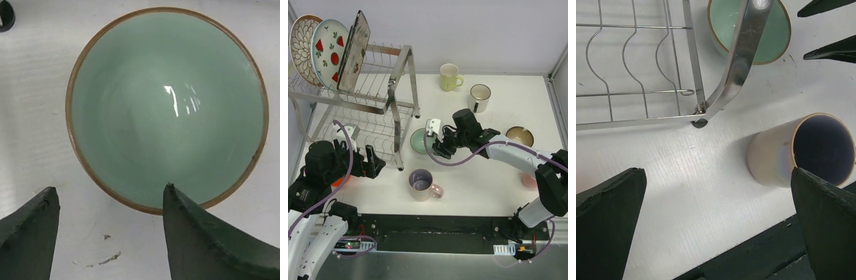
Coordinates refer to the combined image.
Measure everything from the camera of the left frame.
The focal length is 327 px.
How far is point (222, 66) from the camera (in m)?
0.205
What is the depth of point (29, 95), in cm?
23.9
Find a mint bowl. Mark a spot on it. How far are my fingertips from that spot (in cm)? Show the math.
Where the fingertips would meet: pixel (110, 195), depth ≈ 14.9 cm
Mint bowl: pixel (168, 103), depth ≈ 22.4 cm
Forward = object depth − fingertip depth = 22.4 − 14.9 = 7.5 cm
Right of the fingertips ≈ 3.9 cm
Down from the fingertips ≈ -5.4 cm
Total distance = √(forward² + right² + down²) = √(7.5² + 3.9² + (-5.4)²) = 10.0 cm
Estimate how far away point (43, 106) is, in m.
0.240
